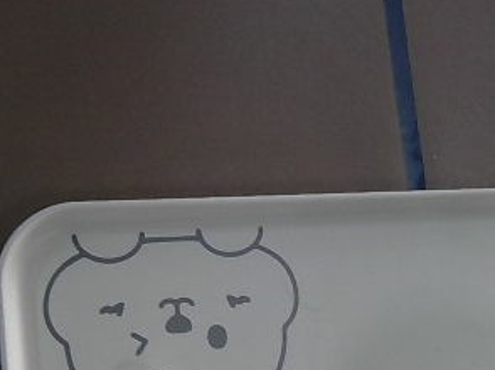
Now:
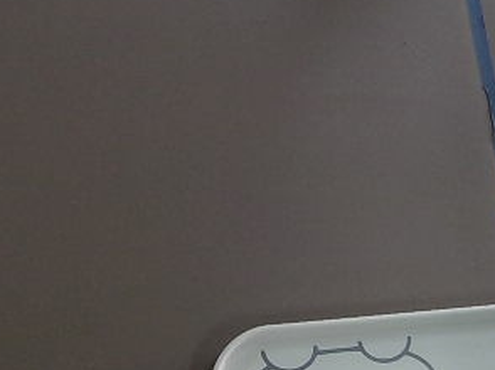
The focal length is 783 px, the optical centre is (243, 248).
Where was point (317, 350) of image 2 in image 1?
[143, 238]
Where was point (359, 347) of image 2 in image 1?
[197, 236]
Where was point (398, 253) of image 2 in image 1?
[257, 127]
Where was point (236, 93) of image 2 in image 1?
out of view
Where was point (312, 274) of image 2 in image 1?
[146, 148]
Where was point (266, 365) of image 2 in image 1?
[78, 253]
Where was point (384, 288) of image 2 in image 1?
[237, 168]
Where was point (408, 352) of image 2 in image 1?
[258, 245]
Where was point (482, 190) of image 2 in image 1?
[368, 59]
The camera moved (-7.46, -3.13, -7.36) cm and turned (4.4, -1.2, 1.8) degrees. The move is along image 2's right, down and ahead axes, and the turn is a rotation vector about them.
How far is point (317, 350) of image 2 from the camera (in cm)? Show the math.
Same point in image 1: (143, 238)
Lens distortion: small
With the camera's turn undone = (143, 238) rotated by (-4.4, 1.2, -1.8) degrees = (160, 301)
Parallax in x = 160 − 317 = -157 px
Pixels from centre = 160 − 243 = -83 px
Depth = (focal length × move right − pixels from centre × move ahead) / parallax = (783 × (-7.46) − (-83) × (-7.36)) / (-157) = (-5841.18 − 610.88) / (-157) = -6452.06 / (-157) = 41.1 cm
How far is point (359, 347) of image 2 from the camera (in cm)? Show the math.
Same point in image 1: (197, 236)
Lens distortion: small
With the camera's turn undone = (197, 236) rotated by (-4.4, 1.2, -1.8) degrees = (214, 297)
Parallax in x = 214 − 359 = -145 px
Pixels from centre = 214 − 243 = -29 px
Depth = (focal length × move right − pixels from centre × move ahead) / parallax = (783 × (-7.46) − (-29) × (-7.36)) / (-145) = (-5841.18 − 213.44) / (-145) = -6054.62 / (-145) = 41.8 cm
